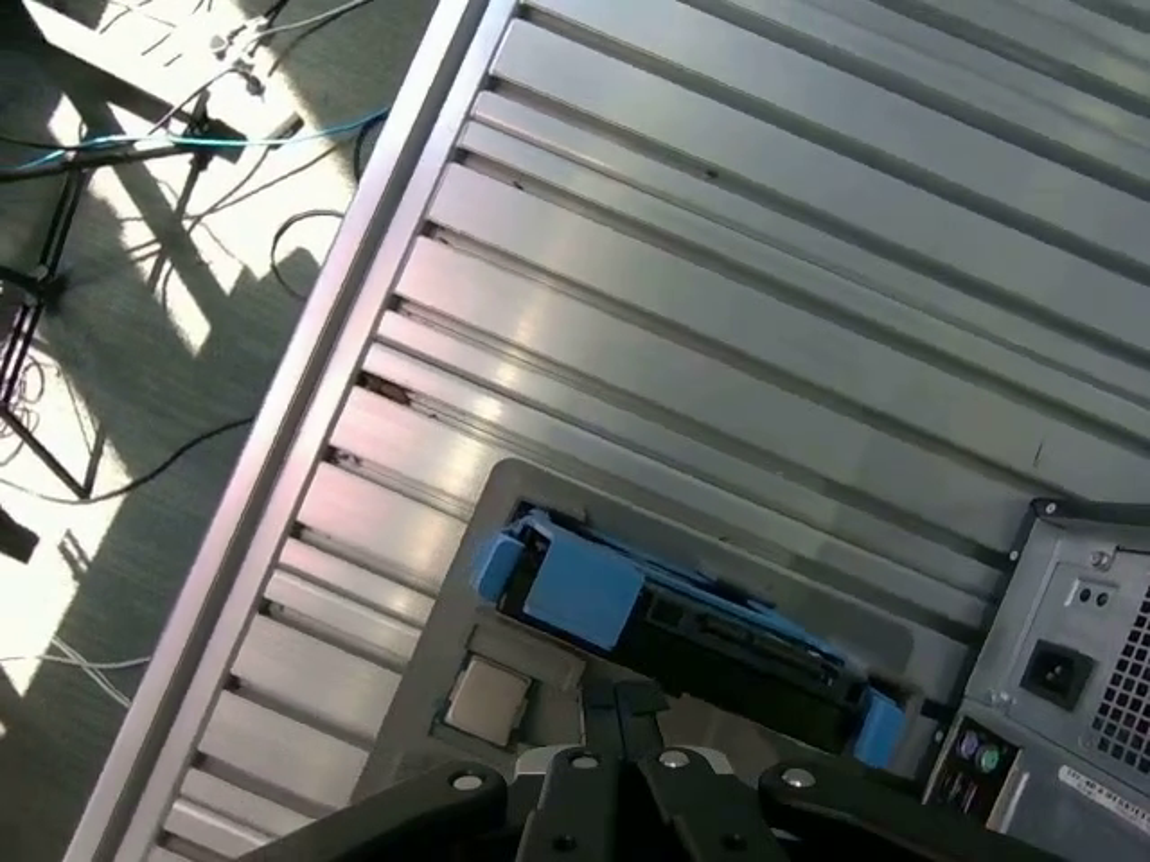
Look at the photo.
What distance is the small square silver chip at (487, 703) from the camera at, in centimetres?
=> 32.3 centimetres.
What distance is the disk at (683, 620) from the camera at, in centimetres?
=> 19.0 centimetres.
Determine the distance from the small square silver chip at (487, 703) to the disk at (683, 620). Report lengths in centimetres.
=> 16.6 centimetres.
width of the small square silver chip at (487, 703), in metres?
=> 0.033 metres.
